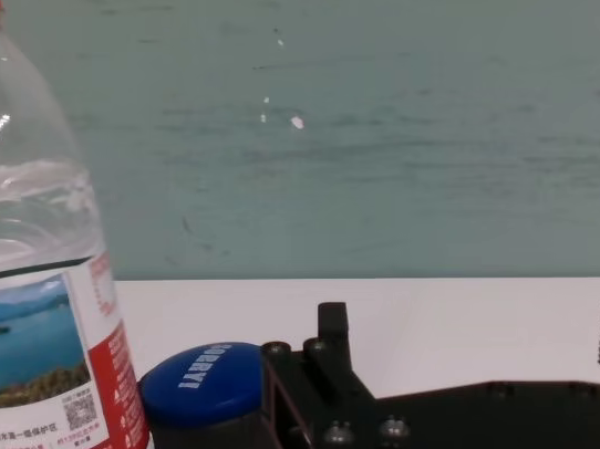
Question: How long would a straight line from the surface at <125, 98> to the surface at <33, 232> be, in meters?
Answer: It comes to 0.322 meters.

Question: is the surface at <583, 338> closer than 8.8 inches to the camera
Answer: No

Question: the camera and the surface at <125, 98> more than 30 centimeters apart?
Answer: Yes

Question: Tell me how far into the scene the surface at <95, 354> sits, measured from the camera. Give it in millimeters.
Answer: Its depth is about 241 millimeters.

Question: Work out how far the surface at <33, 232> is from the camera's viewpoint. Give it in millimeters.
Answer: Estimated at 224 millimeters.

